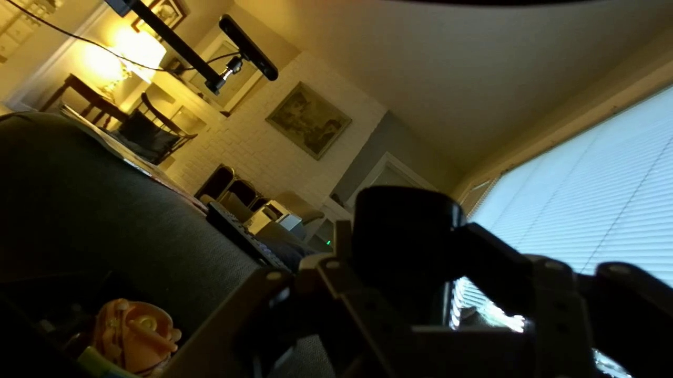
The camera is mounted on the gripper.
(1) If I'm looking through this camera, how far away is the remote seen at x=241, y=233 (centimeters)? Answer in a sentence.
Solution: Along the camera's viewing axis, the remote seen at x=241, y=233 is 58.0 centimeters out.
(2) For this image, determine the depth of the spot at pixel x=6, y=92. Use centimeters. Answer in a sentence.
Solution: The camera sees the spot at pixel x=6, y=92 at a depth of 334.9 centimeters.
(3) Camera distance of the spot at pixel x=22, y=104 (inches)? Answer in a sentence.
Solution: The spot at pixel x=22, y=104 lies at roughly 135.8 inches from the camera.
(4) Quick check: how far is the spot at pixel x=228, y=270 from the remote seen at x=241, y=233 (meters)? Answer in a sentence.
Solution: The direct distance between the spot at pixel x=228, y=270 and the remote seen at x=241, y=233 works out to 0.071 meters.
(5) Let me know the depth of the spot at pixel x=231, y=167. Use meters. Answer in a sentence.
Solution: The distance from the camera to the spot at pixel x=231, y=167 is 3.983 meters.
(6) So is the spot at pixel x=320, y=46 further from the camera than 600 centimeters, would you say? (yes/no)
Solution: No.
